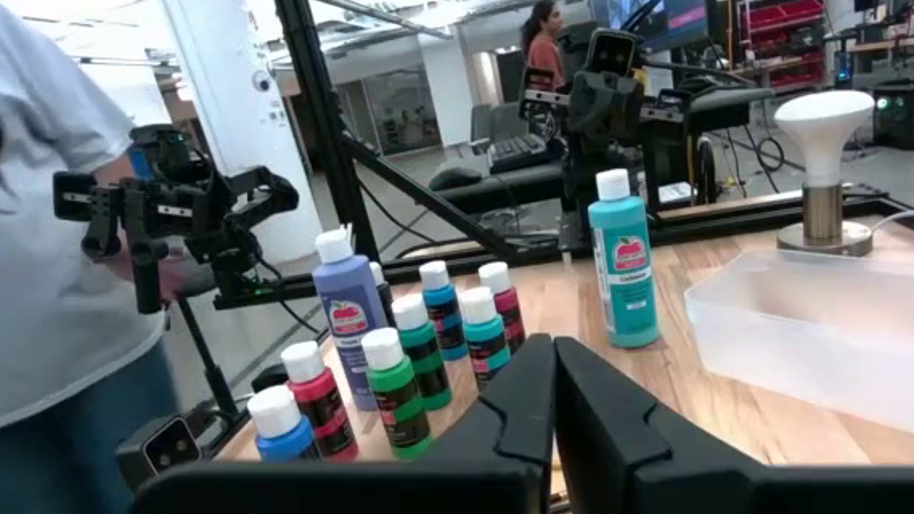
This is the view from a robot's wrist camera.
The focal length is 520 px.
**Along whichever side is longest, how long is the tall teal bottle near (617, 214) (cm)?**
I'd say 16.0 centimeters.

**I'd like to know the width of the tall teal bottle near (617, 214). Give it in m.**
0.046 meters wide.

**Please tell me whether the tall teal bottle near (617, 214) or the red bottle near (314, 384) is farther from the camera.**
It would be the tall teal bottle.

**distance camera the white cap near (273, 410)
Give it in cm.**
That's 32.2 centimeters.

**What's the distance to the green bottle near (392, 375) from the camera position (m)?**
0.377 meters, roughly.

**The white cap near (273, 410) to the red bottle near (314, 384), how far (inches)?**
It comes to 2.4 inches.

